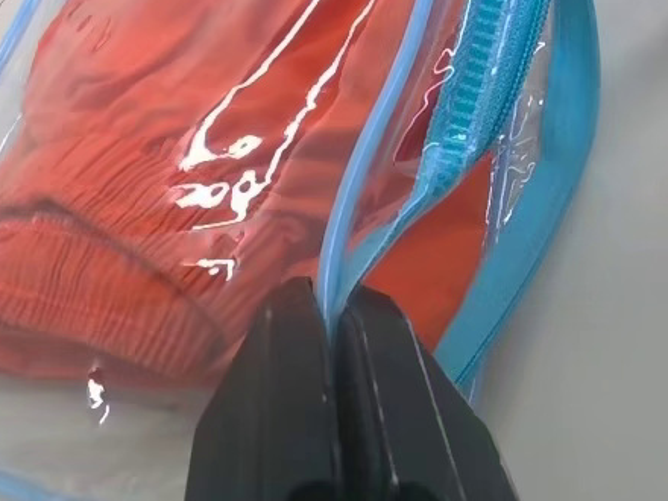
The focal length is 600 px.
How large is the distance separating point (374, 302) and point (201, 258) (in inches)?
1.97

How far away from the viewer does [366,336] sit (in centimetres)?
7.4

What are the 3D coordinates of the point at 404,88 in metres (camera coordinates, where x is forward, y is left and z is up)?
(0.108, -0.012, 0.029)

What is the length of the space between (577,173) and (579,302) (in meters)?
0.04

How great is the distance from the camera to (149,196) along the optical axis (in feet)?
0.43

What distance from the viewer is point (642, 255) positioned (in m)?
0.14

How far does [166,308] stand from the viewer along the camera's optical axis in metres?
0.12

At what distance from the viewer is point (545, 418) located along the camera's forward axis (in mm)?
133

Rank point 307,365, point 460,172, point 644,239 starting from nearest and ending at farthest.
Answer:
point 307,365 → point 460,172 → point 644,239

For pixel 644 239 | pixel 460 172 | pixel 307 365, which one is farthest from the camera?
pixel 644 239

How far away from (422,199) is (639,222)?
7.9 centimetres

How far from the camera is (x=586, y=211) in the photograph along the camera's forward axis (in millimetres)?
154

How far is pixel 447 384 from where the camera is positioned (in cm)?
7.0

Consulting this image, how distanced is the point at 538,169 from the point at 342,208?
0.08 metres

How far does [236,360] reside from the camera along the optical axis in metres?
0.07

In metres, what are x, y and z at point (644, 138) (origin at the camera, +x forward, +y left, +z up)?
(0.160, -0.079, 0.029)

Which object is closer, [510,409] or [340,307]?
[340,307]

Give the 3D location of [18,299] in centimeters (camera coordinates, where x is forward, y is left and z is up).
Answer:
(13.8, 7.6, -1.2)

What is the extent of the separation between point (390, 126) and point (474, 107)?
14 mm

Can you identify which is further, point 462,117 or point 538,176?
point 538,176

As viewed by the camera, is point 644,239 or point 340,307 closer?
point 340,307

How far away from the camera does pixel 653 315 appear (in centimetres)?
13.8
